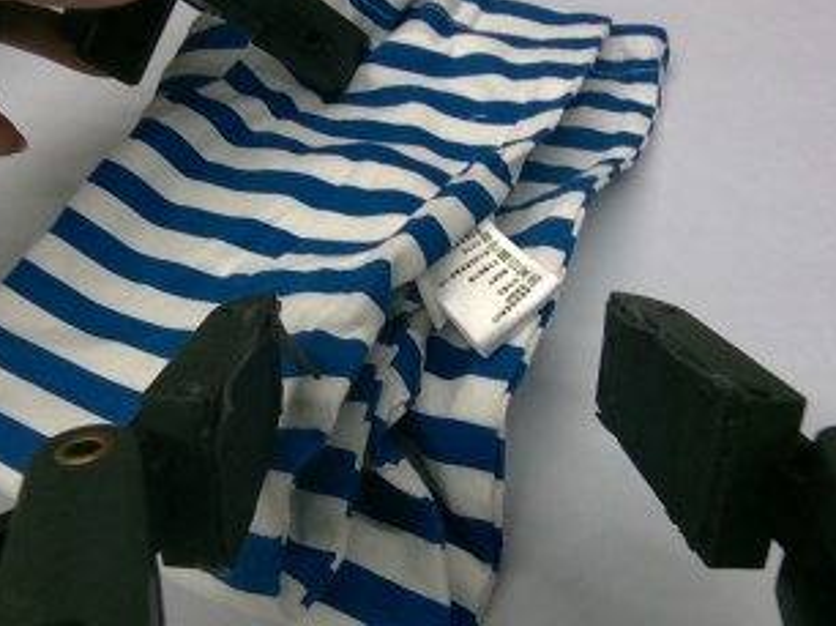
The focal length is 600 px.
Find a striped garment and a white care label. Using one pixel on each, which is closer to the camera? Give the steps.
Striped garment: at (285, 195), depth ≈ 16.2 cm
White care label: at (484, 291), depth ≈ 12.7 cm
Depths: 12.7 < 16.2
Closer: white care label
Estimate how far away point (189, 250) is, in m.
0.161
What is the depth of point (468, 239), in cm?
13.1
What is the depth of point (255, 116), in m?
0.185
